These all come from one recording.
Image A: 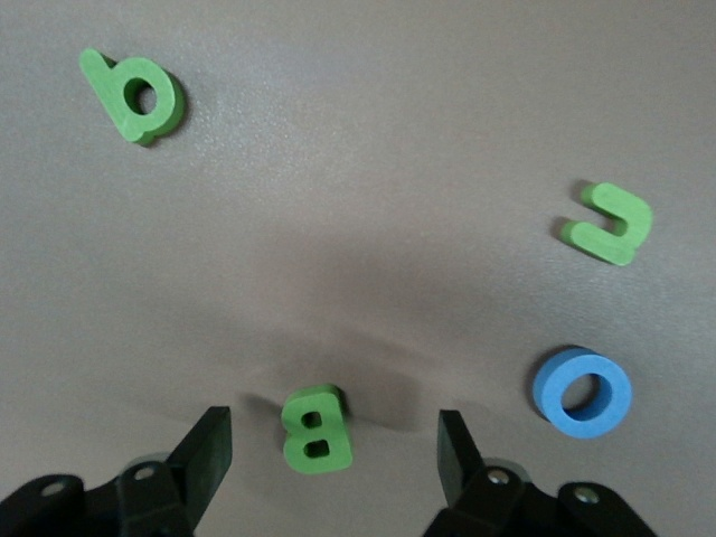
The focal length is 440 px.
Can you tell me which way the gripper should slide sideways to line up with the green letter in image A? Left.
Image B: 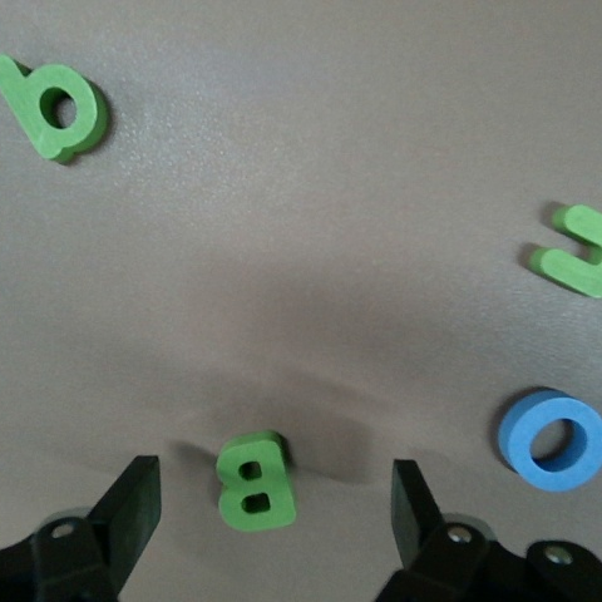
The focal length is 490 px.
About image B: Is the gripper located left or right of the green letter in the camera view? Right.
